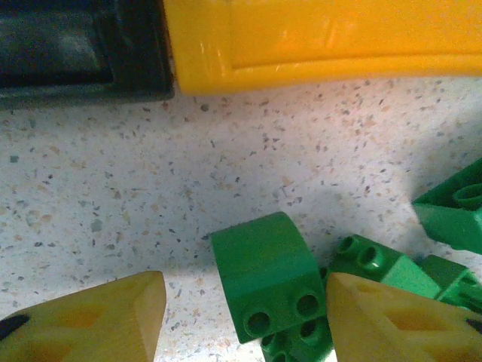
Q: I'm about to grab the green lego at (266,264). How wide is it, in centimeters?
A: I'd say 3.2cm.
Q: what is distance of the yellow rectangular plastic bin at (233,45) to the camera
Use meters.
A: Roughly 0.077m from the viewpoint.
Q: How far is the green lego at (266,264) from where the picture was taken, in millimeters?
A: I'd estimate 99mm.
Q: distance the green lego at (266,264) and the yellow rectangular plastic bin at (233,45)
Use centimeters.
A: Around 6.9cm.
